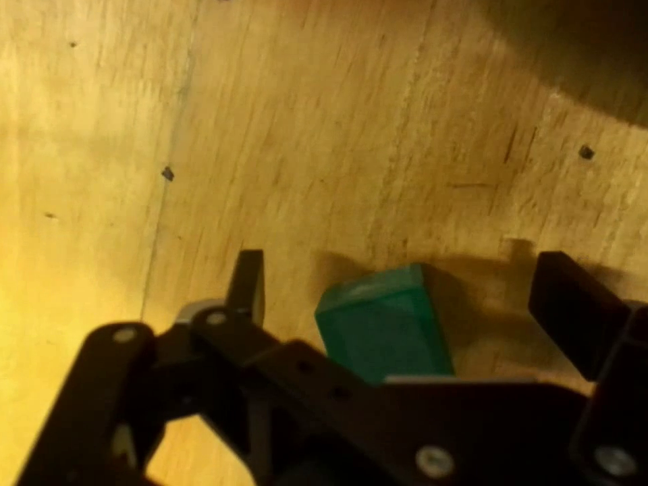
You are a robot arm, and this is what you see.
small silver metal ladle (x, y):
small silver metal ladle not found
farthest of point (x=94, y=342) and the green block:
green block
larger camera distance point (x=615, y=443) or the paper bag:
not visible
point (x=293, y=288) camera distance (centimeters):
19.9
